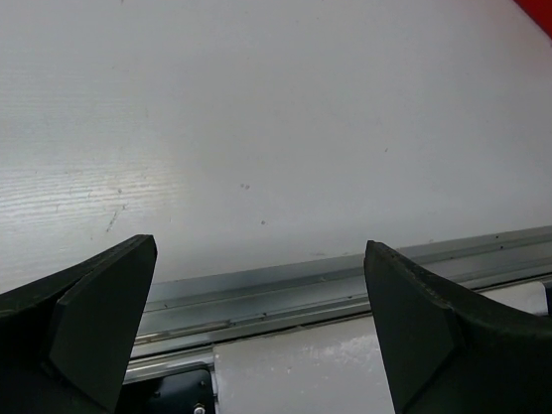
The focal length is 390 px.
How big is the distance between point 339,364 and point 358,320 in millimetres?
49

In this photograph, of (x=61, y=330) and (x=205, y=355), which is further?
(x=205, y=355)

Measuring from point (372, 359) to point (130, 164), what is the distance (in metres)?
0.313

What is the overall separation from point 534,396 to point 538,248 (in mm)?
516

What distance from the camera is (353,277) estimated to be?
0.419 metres

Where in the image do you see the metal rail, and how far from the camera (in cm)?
(352, 289), 41.8 cm

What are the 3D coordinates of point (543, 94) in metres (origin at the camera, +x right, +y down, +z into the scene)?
(0.343, -0.144, 0.495)

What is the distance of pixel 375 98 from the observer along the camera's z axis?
0.430 meters

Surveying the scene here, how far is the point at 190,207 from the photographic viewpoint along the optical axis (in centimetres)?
37.2

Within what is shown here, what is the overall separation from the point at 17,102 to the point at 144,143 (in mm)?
112

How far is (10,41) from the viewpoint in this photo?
1.101 ft

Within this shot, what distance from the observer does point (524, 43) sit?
49.2 centimetres

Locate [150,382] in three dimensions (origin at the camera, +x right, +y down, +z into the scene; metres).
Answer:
(-0.114, 0.159, 0.352)

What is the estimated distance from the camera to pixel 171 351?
37.0cm

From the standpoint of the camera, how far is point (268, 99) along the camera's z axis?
39.7 centimetres

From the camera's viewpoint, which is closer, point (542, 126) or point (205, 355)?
point (205, 355)

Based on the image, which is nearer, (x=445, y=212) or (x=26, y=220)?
(x=26, y=220)

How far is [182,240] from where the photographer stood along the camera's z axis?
0.368 m
